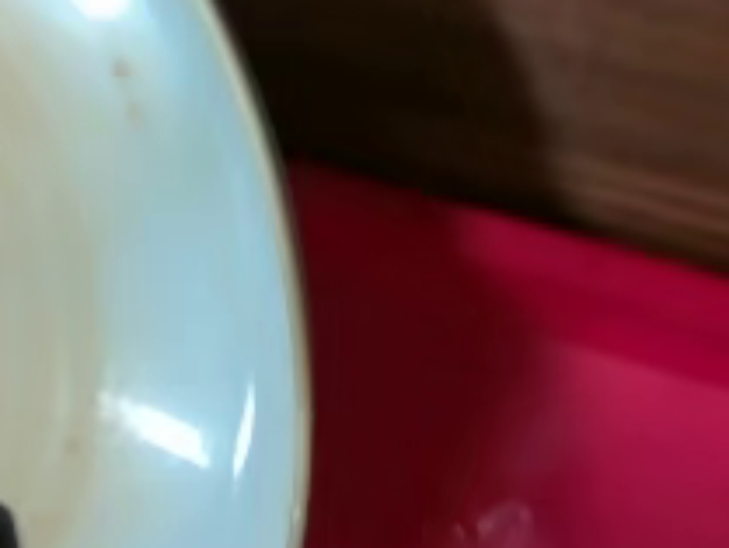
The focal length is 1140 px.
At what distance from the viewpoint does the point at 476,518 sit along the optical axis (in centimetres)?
15.4

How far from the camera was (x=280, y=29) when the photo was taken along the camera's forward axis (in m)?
0.156

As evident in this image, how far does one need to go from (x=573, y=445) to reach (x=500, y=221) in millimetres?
31

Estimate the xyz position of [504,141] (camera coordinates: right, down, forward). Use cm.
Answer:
(1.9, -1.8, 14.9)

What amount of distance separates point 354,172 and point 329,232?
0.43 inches

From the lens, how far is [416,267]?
0.147 m

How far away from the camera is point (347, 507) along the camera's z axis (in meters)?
0.159

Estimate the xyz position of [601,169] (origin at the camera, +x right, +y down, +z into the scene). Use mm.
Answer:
(31, -14, 146)

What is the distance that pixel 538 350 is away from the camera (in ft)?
0.488

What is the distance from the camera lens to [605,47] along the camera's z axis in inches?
5.66

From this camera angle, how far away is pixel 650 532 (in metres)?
0.148

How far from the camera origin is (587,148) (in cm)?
14.6

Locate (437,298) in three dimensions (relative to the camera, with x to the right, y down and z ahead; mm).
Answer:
(10, 3, 150)

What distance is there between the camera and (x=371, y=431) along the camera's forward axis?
6.18 inches
